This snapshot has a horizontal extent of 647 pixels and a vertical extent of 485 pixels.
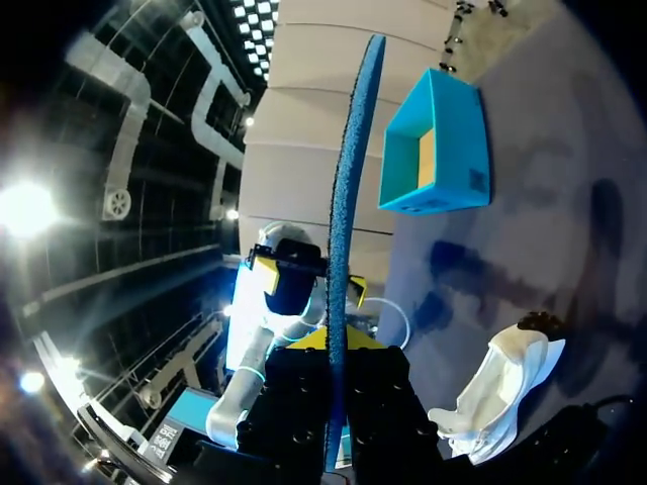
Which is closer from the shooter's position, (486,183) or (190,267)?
(486,183)

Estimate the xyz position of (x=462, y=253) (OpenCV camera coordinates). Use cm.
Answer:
(28.3, 1.0, 42.7)

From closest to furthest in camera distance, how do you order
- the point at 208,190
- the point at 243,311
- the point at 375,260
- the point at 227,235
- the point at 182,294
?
the point at 243,311, the point at 375,260, the point at 182,294, the point at 208,190, the point at 227,235

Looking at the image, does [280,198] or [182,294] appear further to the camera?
[182,294]

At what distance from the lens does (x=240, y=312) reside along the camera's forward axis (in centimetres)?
173.4

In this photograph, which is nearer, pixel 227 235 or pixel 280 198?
pixel 280 198

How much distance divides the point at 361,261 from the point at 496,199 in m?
1.769

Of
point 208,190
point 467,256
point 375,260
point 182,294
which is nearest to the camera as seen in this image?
point 467,256

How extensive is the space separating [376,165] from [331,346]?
1855mm

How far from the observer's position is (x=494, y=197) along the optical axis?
0.324 m

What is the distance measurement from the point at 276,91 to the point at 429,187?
2.173m

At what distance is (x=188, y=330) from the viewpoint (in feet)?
13.821

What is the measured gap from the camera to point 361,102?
0.063 m

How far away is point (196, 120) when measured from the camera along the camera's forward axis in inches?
129.28

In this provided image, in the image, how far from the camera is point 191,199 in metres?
4.055

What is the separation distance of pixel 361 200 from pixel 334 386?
1.847m

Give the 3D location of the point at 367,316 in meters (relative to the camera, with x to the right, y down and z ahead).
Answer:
(0.320, 0.745, 2.231)

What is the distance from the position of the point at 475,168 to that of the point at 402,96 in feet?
6.730

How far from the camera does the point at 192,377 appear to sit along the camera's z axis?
4.061 meters

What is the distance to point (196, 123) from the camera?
3.333 meters

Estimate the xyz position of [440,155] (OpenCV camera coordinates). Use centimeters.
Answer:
(18.0, -16.5, 31.8)

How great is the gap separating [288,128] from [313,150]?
324mm

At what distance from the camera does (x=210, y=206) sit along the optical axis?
4.745 metres
